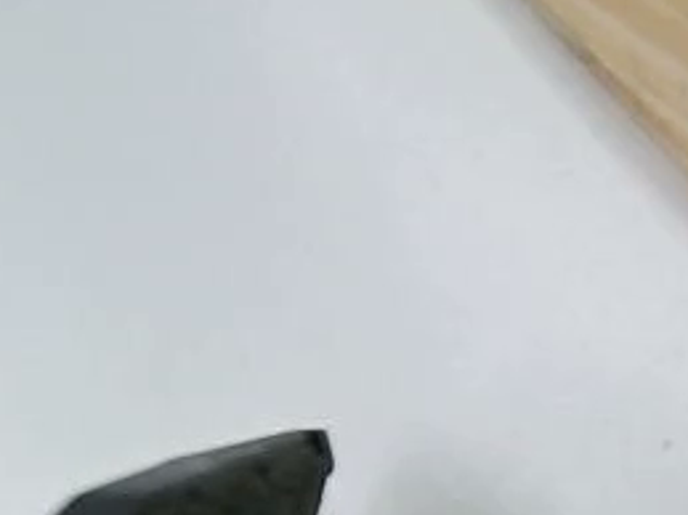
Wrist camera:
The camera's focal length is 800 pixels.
Of point 227,503 and point 511,476, the lower depth value goes to point 227,503.
The actual distance between point 421,426 and point 495,155 is close to 0.06 meters.
The distance between the lens and point 670,359 is 0.11 meters.
Measured from the camera, point 529,3 is 0.18 meters away.
Taking depth into account, point 670,359 and point 227,503 are 0.07 meters apart.
Weighing point 421,426 against point 495,155 for camera distance, the nearer is point 421,426.
